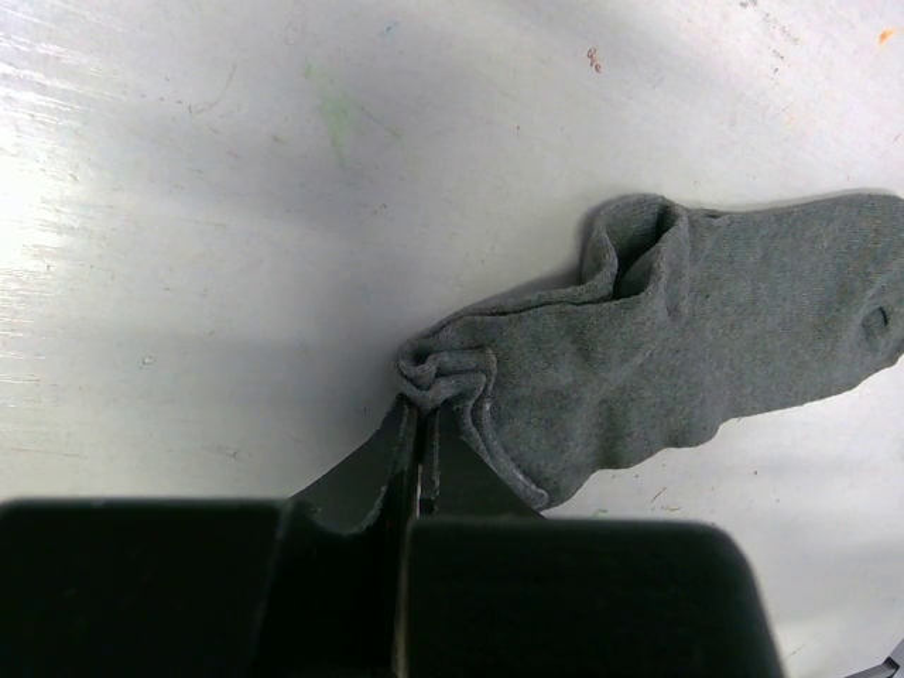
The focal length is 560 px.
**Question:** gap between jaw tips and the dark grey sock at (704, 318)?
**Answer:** 10.1 cm, roughly.

